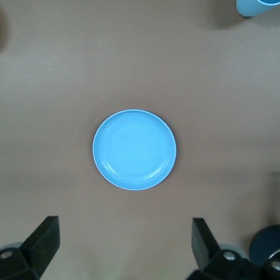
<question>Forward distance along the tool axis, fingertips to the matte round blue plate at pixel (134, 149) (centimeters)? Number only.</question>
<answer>39.4</answer>
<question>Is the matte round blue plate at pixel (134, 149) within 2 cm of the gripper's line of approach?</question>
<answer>Yes.</answer>
